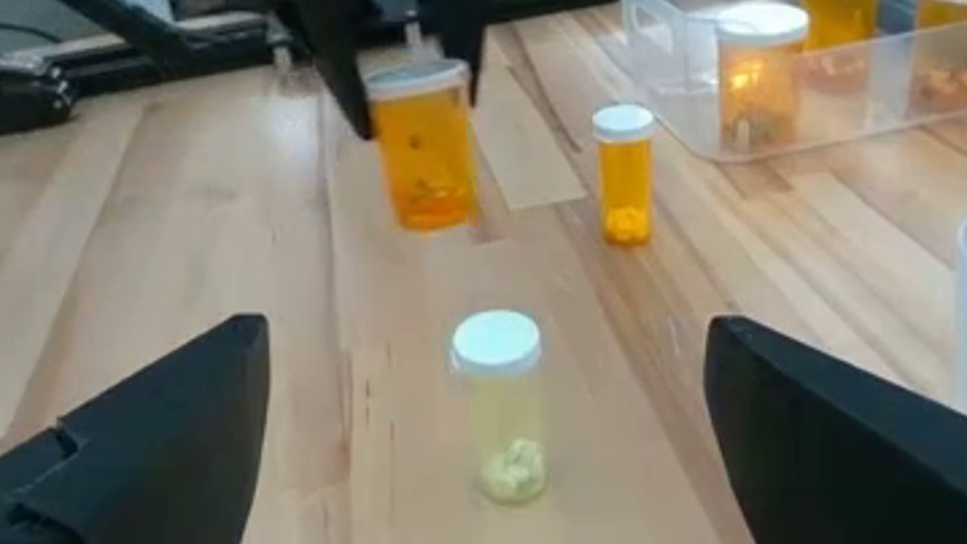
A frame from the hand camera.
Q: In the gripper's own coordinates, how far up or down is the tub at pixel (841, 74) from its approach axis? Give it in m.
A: down: 0.04 meters
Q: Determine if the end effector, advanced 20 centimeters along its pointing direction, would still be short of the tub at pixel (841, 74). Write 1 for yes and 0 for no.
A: 1
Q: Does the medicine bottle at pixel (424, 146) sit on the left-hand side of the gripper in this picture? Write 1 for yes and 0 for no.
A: 1
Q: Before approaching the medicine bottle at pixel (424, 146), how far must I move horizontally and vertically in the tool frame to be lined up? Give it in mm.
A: left: 10 millimeters and down: 55 millimeters
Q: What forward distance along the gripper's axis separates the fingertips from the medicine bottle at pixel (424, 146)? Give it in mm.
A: 263 millimeters
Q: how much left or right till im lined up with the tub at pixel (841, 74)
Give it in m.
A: right: 0.20 meters
